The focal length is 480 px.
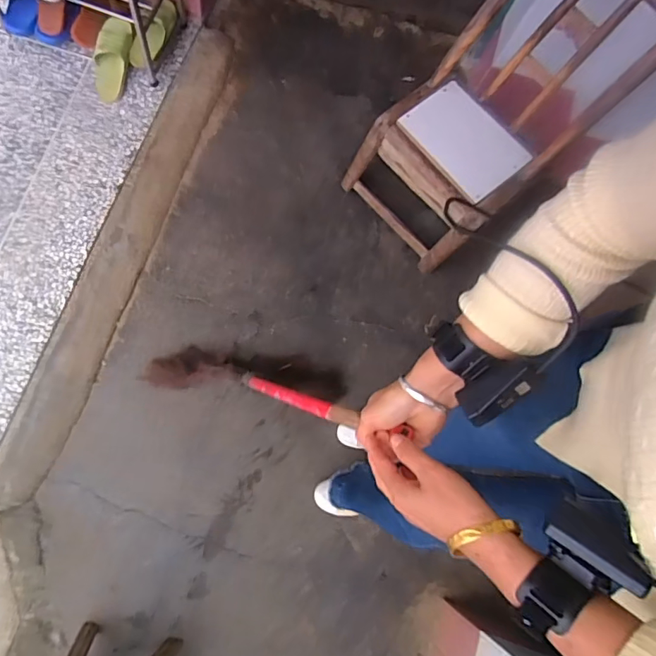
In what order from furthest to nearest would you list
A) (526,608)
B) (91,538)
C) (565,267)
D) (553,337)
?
(91,538)
(553,337)
(565,267)
(526,608)

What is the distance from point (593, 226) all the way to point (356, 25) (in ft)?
4.792

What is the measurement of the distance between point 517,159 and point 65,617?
1517 mm

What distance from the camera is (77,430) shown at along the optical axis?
1166mm

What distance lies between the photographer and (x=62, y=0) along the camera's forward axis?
116.8cm

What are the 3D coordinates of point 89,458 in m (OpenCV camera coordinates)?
(-0.600, 0.327, 1.157)

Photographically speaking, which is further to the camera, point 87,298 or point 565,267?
point 87,298

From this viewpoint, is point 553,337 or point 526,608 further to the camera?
point 553,337

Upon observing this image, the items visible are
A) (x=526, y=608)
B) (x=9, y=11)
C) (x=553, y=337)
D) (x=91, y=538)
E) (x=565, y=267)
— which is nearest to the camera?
(x=526, y=608)

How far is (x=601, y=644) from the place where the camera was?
0.346 meters

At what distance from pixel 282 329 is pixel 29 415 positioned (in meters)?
0.680

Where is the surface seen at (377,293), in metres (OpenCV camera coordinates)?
(0.130, -0.098, 1.378)

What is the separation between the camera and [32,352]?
1.173 meters

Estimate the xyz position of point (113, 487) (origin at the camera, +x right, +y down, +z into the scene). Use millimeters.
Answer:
(-535, 396, 1158)

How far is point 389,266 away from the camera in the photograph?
4.620ft

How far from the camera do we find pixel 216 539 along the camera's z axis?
1.184 meters

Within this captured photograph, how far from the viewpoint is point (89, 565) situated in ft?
3.697

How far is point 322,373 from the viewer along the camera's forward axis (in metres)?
1.281

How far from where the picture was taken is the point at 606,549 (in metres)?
0.379

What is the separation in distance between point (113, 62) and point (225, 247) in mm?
612

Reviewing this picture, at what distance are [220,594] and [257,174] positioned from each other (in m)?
1.137

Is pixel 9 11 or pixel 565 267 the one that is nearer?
pixel 565 267

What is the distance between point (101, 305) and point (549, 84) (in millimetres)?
1204
